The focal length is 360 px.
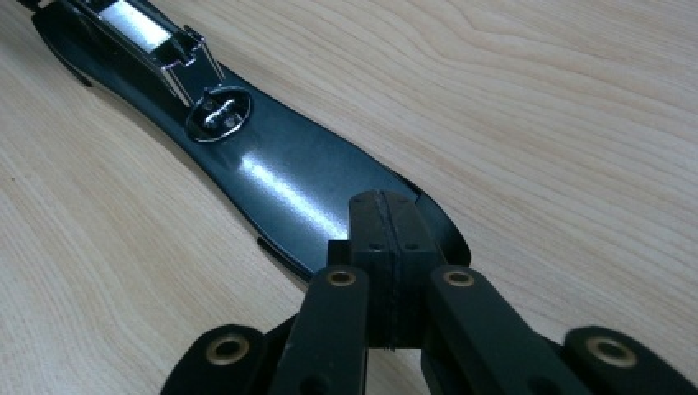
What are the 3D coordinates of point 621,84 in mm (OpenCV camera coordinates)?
(117, -48, 152)

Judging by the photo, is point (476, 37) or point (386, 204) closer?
point (386, 204)

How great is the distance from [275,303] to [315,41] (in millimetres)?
128

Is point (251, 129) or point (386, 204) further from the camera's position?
point (251, 129)

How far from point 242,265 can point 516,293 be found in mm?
95

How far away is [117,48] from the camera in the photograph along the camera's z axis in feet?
0.508

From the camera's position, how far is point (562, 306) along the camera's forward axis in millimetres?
115

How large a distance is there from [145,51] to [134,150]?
52 millimetres

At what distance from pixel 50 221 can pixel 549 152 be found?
8.04 inches

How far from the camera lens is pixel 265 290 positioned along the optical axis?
0.126 metres

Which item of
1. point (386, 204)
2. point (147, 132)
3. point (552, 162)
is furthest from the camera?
point (147, 132)

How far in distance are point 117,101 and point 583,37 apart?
223 millimetres

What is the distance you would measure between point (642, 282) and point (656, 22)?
12.9 centimetres

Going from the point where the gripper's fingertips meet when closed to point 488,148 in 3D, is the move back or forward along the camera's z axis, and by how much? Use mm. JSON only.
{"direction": "forward", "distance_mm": 31}

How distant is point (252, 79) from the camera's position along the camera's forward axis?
172mm

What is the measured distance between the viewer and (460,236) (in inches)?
4.41

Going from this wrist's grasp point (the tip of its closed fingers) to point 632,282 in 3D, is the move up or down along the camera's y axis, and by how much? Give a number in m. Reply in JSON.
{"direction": "down", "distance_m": 0.021}

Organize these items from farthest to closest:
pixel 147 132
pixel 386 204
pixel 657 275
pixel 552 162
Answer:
1. pixel 147 132
2. pixel 552 162
3. pixel 657 275
4. pixel 386 204

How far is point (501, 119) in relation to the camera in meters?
0.149

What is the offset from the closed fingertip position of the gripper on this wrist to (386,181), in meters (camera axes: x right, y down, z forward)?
(0.004, -0.012, 0.011)

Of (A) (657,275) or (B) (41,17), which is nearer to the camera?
(A) (657,275)

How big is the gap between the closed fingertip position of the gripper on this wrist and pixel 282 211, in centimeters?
3.5

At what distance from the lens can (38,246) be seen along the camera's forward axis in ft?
0.466

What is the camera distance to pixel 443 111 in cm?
15.4

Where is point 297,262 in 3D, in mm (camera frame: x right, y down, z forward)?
(-17, 22, 119)

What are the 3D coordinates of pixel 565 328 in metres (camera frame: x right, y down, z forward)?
(0.069, 0.042, 0.112)

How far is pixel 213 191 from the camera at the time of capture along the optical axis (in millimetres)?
146
